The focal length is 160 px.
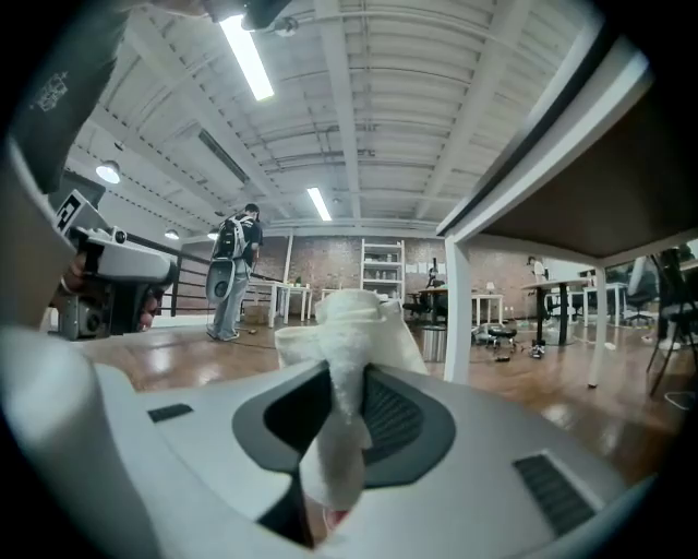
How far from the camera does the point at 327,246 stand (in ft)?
14.878

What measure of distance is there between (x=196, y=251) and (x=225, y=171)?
15.228 ft

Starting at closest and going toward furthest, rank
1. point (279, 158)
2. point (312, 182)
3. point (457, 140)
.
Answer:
1. point (457, 140)
2. point (279, 158)
3. point (312, 182)

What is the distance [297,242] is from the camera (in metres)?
4.645

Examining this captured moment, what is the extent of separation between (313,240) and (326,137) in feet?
9.285

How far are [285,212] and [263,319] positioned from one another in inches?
107.93

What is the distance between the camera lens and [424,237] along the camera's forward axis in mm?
4214

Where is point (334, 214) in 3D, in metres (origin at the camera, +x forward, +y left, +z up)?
(4.343, 0.383, 1.713)

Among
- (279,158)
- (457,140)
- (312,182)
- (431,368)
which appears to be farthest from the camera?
(312,182)

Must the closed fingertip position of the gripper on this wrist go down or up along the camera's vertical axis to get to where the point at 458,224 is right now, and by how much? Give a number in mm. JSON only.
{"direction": "up", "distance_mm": 196}

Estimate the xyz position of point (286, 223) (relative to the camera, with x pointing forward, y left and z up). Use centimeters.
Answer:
(432.8, 173.0, 150.3)

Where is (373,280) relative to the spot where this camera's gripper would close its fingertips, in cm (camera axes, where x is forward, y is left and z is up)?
(356.2, -57.4, -1.3)

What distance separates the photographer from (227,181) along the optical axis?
260.3 cm

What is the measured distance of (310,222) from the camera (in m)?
4.230

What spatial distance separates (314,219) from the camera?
4153 mm

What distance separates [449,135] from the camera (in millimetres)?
1776

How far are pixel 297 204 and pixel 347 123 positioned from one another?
2.813 meters

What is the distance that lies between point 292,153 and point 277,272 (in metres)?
3.093

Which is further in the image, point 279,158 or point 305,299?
point 305,299

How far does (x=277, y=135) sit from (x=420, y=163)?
2.456 metres

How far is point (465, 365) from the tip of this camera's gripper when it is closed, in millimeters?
436

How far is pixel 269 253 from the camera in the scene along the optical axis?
4.631m

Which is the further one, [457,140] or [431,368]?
[457,140]

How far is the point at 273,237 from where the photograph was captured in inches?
185.96

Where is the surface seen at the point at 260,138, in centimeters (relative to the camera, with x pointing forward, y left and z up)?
(200.1, 142.0, 224.1)

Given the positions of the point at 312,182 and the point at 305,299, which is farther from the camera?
the point at 305,299

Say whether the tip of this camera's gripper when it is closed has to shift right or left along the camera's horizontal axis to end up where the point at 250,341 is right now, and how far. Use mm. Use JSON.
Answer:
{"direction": "left", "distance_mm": 1056}
